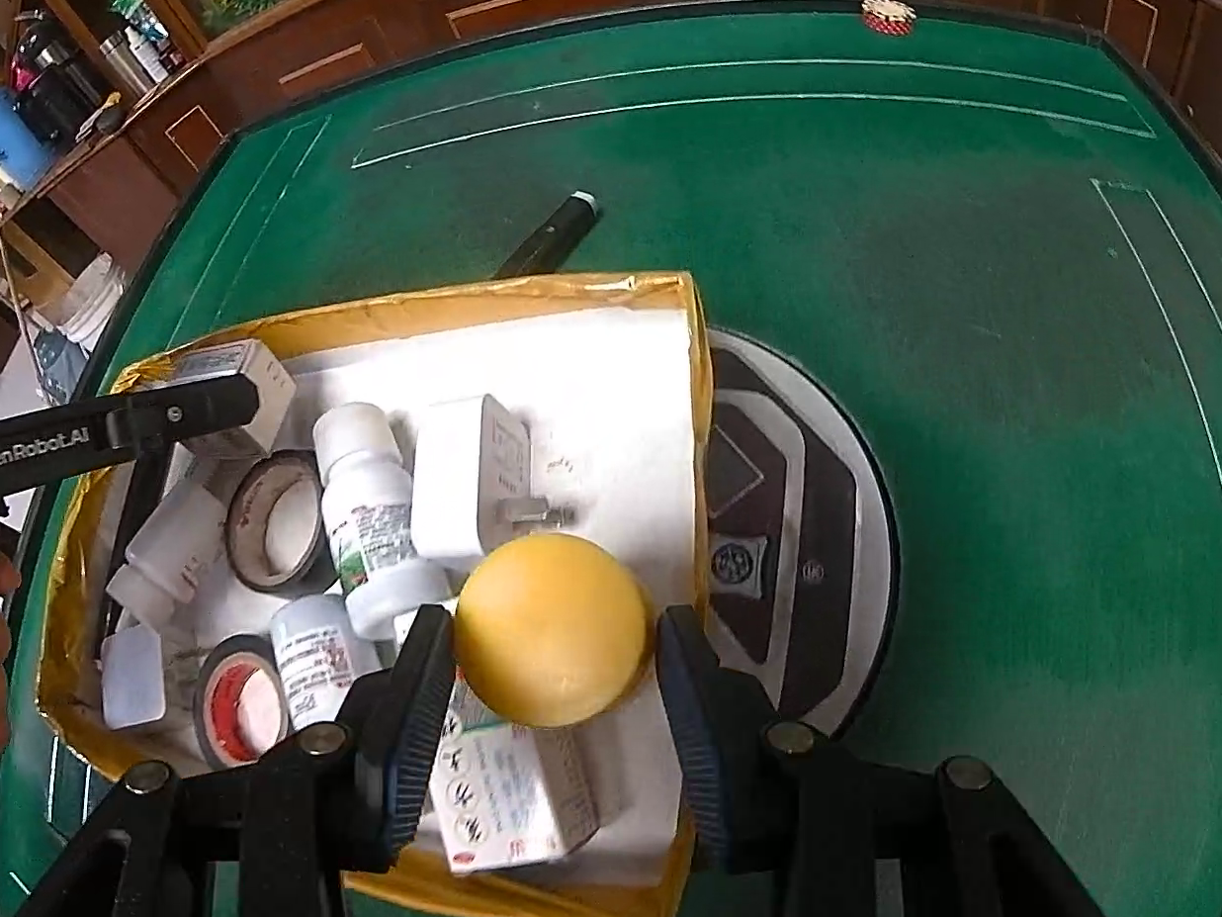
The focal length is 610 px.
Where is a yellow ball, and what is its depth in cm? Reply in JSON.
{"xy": [551, 615], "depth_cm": 10.7}
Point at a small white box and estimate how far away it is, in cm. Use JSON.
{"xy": [249, 356], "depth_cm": 20.4}
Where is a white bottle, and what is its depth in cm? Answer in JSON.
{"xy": [387, 580], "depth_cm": 17.1}
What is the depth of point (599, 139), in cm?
30.1
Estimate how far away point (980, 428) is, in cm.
17.8
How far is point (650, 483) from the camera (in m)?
0.189
